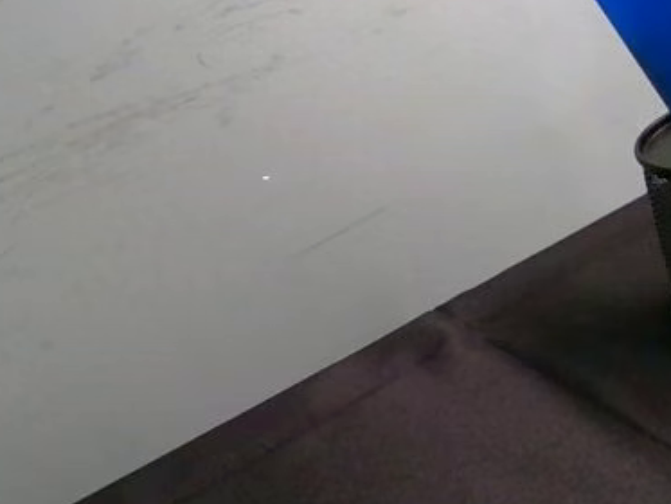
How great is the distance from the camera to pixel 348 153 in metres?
0.731

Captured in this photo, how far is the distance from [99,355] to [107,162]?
0.624 feet

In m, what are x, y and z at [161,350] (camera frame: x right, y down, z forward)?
(-0.177, 0.099, 0.708)

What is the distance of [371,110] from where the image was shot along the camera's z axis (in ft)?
2.391

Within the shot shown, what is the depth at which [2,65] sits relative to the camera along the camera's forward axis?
23.08 inches

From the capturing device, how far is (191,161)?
0.670 meters

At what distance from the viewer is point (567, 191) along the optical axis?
0.855m

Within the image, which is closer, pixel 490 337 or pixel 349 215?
pixel 490 337

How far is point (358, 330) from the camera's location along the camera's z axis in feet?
2.606

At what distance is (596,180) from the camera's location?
867mm

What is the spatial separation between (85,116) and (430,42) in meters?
0.351

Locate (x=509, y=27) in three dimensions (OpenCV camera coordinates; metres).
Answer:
(0.184, -0.237, 0.766)

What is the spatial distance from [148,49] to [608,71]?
52.0 centimetres

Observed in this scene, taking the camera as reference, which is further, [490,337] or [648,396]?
[490,337]

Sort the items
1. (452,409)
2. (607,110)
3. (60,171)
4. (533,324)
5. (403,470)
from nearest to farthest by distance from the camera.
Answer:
(403,470) → (452,409) → (533,324) → (60,171) → (607,110)

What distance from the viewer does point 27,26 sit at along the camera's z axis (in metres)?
0.586

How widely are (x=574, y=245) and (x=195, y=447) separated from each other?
0.893 feet

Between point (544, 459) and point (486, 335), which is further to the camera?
point (486, 335)

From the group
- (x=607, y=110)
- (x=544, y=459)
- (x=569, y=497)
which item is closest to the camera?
(x=569, y=497)

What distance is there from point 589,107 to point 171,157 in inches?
18.97

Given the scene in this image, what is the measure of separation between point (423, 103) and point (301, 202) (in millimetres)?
166

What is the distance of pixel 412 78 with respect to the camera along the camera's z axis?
73.8 cm

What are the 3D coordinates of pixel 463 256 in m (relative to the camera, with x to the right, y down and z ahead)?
(0.145, 0.006, 0.821)
